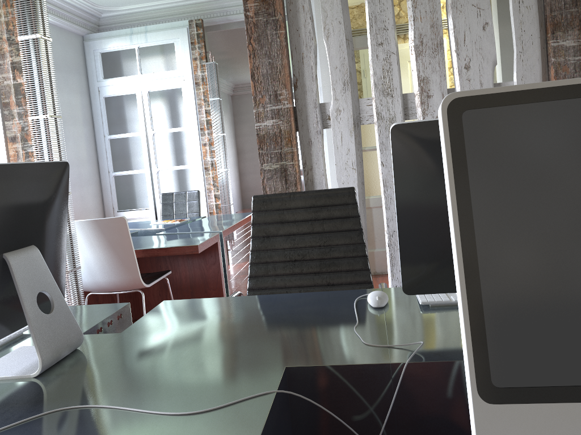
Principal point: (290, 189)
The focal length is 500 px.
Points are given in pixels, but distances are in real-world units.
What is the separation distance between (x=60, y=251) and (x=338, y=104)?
135 cm

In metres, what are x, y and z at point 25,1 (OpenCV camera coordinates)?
(-1.30, -0.92, 2.47)

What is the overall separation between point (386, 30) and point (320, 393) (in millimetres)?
1669

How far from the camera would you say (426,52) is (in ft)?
7.20

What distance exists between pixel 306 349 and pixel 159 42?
17.0 feet

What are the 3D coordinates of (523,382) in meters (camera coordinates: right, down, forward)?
(0.24, 0.20, 0.51)

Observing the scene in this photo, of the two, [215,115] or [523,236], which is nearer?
[523,236]

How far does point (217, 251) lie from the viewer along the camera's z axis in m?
3.66

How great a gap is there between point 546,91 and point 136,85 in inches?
223

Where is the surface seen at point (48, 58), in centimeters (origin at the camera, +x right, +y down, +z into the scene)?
(-123, -67, 255)

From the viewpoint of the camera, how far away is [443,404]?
39.4 inches

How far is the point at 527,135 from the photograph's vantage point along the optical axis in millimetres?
531

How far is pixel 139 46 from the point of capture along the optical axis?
5.68 metres

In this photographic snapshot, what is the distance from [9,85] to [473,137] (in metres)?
2.63

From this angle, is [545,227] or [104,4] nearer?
[545,227]

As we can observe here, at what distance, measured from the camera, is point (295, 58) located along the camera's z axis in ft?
7.47

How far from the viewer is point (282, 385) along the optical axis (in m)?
1.00

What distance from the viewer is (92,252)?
298 centimetres

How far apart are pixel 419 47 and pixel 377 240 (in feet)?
8.77

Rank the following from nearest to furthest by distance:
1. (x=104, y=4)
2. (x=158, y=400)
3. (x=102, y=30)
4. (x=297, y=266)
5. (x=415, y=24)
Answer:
(x=158, y=400) < (x=297, y=266) < (x=415, y=24) < (x=104, y=4) < (x=102, y=30)

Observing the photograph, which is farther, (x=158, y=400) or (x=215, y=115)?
(x=215, y=115)

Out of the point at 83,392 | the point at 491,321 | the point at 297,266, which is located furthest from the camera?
the point at 297,266

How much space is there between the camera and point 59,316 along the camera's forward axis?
122 cm
